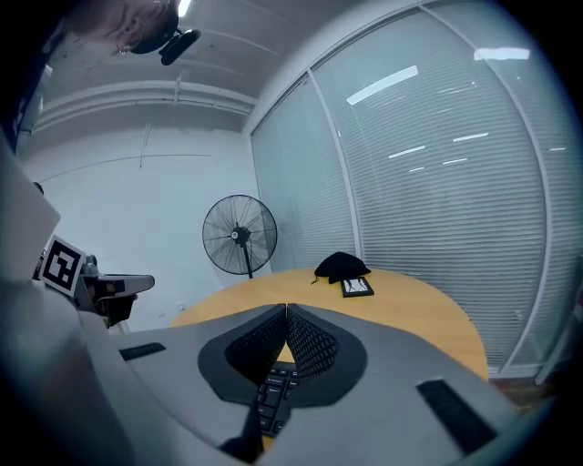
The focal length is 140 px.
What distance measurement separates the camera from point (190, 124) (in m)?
1.32

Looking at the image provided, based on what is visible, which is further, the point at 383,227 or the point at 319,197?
the point at 319,197

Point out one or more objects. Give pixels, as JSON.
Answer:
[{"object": "keyboard keys", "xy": [271, 393]}]

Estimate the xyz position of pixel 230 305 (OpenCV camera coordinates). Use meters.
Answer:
(-0.248, 0.300, 0.504)

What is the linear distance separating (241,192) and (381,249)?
5.215 ft

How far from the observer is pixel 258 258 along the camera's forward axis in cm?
129.8

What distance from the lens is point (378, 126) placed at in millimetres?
582

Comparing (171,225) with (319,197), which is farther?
(171,225)

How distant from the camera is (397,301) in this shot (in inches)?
13.70

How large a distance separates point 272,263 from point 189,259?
923 millimetres

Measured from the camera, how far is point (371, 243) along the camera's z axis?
2.457 ft

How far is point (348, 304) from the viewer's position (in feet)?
1.35

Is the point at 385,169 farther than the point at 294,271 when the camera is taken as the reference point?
No

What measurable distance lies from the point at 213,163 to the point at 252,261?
130.5 cm

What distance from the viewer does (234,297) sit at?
1.901ft

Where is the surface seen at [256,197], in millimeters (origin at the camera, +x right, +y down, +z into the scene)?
(-419, -430, 1606)

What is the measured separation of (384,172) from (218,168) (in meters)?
1.73

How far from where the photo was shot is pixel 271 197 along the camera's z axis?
1429 millimetres
